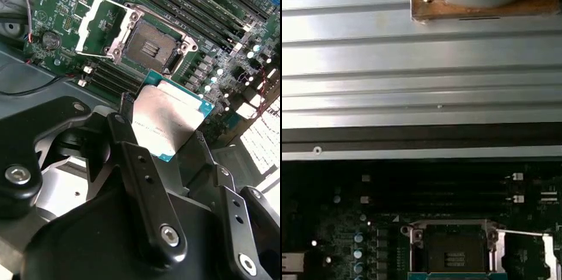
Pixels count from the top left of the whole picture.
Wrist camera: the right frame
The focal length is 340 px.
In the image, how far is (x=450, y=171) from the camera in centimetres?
33.4

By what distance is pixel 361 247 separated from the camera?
327 mm

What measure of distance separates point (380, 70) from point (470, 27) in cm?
10.9

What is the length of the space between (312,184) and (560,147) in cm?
24.7

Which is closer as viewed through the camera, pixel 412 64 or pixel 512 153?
pixel 512 153

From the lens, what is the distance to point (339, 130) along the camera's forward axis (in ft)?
0.63

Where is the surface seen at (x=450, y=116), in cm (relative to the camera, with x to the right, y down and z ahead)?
(3.0, -2.5, 36.4)

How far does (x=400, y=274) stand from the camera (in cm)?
32.1

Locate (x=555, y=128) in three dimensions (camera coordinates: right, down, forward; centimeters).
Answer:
(7.2, -0.6, 18.5)

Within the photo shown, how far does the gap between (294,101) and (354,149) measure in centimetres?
22.0

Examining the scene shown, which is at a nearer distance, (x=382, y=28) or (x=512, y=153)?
(x=512, y=153)

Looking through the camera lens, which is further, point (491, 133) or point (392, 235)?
point (392, 235)

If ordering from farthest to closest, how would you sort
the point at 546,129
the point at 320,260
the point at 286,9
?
the point at 286,9 > the point at 320,260 > the point at 546,129

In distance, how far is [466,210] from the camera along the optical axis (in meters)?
0.33

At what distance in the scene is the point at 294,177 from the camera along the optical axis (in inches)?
11.39

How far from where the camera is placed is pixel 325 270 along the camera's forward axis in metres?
0.33

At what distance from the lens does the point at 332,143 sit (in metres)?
0.19

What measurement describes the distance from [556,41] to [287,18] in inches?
11.92

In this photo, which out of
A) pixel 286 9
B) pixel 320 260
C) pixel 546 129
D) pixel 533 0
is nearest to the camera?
pixel 546 129

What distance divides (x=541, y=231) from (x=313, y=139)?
0.767ft

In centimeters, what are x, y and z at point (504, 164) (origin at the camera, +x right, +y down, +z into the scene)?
(8.0, 2.4, 33.1)

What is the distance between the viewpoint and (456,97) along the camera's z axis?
36.6 centimetres

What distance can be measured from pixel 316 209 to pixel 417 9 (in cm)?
23.8
